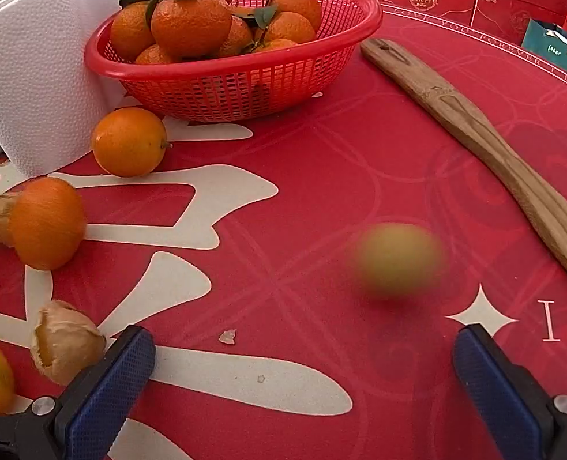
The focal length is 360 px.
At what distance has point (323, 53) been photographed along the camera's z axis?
0.437ft

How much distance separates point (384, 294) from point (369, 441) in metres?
0.052

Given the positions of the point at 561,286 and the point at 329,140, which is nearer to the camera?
the point at 561,286

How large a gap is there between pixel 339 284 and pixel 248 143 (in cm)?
8.6

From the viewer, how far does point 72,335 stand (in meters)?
0.093

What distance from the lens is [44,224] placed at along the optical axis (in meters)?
0.113

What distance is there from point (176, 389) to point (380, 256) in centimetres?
8.8

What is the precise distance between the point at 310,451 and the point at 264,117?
0.518 feet

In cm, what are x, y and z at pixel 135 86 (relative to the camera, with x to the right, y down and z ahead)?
(-7.2, -6.8, 15.0)

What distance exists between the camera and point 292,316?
119mm

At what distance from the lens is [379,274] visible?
0.126 meters

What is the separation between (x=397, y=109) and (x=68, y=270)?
0.187 m

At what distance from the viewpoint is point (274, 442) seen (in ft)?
0.310

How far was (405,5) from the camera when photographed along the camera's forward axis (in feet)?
3.271

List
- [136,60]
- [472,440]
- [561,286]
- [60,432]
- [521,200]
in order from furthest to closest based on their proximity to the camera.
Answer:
[136,60] > [521,200] > [561,286] > [472,440] > [60,432]

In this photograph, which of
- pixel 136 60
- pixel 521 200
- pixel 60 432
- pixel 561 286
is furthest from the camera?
pixel 136 60

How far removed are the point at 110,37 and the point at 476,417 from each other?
0.251 metres

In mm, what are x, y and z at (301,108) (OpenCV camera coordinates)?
(10, -67, 186)

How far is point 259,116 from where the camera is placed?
0.602 feet

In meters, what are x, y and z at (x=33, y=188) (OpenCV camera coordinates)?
(-0.101, -0.017, 0.117)

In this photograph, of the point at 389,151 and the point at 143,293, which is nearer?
the point at 143,293

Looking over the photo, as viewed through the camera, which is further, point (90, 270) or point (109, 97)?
point (109, 97)

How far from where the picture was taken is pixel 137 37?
0.163 metres
